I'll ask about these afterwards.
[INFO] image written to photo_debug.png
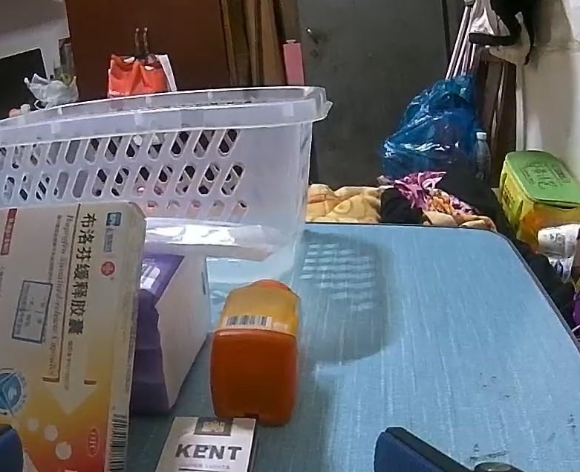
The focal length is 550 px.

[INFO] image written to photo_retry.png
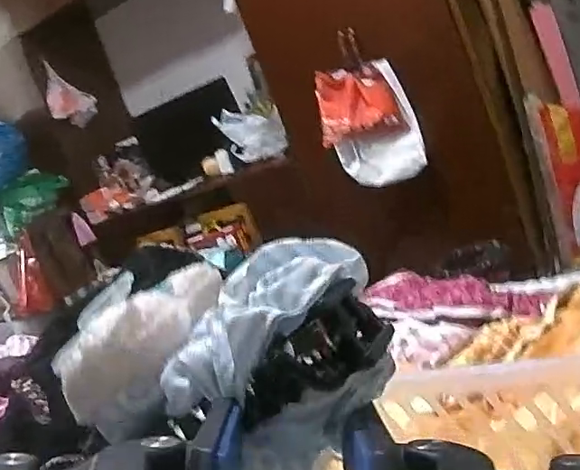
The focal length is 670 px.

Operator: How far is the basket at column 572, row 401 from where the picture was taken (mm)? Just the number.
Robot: 288
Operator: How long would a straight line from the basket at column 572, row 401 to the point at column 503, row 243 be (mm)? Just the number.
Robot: 2159
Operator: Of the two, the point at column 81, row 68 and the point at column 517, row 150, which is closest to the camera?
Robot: point at column 517, row 150
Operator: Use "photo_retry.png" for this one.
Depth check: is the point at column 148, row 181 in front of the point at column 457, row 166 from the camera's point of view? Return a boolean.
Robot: False
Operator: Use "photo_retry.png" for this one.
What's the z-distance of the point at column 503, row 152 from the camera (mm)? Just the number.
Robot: 2261
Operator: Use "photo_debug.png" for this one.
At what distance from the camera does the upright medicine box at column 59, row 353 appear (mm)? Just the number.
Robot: 194
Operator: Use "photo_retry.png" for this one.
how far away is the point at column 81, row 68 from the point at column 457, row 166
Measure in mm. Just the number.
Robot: 1936
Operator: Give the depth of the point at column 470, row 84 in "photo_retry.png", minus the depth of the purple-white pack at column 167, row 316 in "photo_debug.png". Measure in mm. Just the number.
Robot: 1974
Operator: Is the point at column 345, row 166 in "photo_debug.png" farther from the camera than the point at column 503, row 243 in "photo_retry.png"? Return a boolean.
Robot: True
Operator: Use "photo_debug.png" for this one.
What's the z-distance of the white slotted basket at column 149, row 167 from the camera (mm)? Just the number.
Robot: 360
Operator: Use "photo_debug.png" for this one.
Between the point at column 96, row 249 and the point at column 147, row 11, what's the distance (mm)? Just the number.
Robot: 2484
